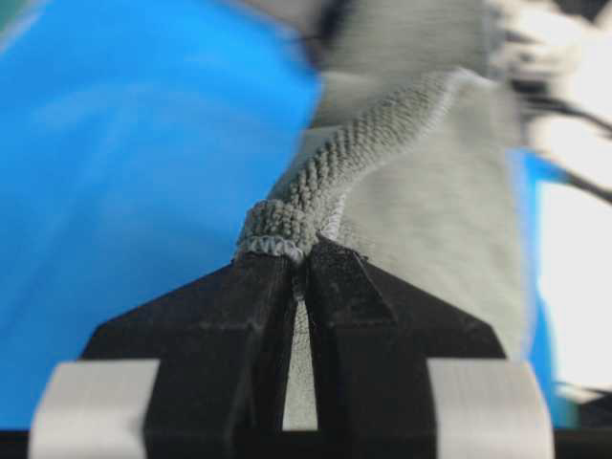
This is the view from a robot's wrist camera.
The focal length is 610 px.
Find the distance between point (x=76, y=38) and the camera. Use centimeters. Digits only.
70.5
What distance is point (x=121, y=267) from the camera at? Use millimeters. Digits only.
577
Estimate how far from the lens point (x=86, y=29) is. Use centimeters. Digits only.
71.7
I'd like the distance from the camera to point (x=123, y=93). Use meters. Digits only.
0.691
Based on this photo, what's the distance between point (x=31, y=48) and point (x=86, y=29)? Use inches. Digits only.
2.9
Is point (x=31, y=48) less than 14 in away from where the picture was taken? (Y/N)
N
